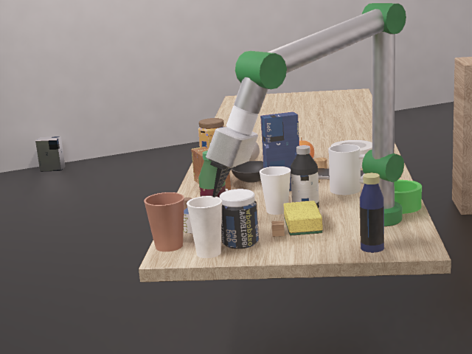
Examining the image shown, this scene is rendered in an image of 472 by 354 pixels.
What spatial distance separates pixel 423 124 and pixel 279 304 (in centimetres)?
274.7

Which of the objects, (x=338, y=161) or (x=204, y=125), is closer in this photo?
(x=338, y=161)

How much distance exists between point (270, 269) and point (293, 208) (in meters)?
0.218

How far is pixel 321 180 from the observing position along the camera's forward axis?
1.862 meters

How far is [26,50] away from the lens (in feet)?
14.507

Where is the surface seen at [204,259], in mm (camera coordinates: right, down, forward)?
(-61, 162, 1430)

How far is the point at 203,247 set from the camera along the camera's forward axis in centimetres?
142.9

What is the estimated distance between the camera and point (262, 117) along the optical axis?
174.0 cm

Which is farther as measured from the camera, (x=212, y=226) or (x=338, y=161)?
(x=338, y=161)

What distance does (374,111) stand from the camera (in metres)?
1.486

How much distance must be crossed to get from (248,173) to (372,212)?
20.54 inches

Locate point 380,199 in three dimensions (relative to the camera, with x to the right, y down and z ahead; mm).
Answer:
(273, 42, 1381)

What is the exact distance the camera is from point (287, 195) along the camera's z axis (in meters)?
1.644

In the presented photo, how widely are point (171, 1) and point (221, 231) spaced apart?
3.420 m

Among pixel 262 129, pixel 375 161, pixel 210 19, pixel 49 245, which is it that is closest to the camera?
pixel 375 161

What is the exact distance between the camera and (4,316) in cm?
267.5

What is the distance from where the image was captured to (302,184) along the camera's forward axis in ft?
5.358

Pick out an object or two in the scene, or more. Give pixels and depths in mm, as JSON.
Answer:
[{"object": "bowl", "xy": [248, 168], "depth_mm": 1944}]
